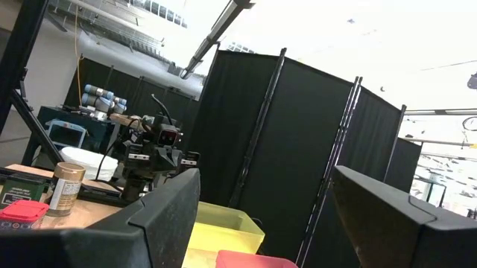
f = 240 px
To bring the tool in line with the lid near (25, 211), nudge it left.
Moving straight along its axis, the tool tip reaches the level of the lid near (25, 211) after 21 cm.
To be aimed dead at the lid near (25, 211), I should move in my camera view down.
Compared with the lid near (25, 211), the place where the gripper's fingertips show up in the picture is higher.
